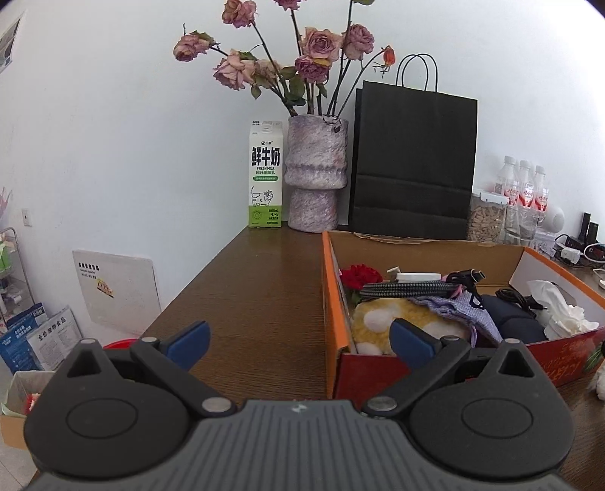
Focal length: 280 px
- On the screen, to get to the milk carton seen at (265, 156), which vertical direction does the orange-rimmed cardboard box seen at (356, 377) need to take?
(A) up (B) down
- A
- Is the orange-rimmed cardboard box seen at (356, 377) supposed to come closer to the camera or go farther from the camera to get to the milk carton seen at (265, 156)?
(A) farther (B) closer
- A
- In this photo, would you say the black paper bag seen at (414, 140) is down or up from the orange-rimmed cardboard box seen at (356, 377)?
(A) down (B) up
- B
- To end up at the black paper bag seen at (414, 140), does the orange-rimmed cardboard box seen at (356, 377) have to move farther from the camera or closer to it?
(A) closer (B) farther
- B
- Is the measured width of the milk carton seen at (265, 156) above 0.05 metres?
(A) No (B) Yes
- B
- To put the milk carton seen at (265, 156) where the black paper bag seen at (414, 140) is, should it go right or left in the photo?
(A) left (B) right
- B
